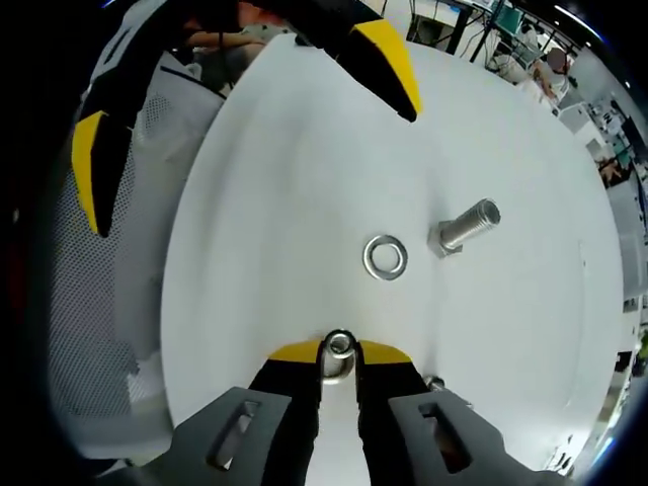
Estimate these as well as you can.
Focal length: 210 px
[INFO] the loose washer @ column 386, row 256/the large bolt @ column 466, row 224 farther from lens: loose washer
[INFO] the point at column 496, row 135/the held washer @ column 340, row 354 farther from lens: point at column 496, row 135
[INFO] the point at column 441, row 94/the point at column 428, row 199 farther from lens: point at column 441, row 94
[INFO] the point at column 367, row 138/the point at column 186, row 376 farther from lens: point at column 367, row 138
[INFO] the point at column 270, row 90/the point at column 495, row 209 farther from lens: point at column 270, row 90
